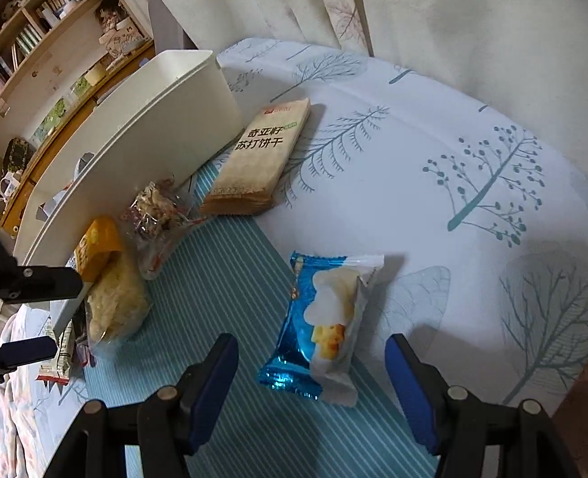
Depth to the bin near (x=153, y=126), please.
about 190 millimeters

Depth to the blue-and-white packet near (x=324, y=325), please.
about 116 millimeters

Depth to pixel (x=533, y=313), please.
about 104 millimeters

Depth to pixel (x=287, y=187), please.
about 201 millimeters

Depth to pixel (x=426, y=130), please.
about 188 millimeters

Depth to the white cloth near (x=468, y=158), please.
about 164 millimeters

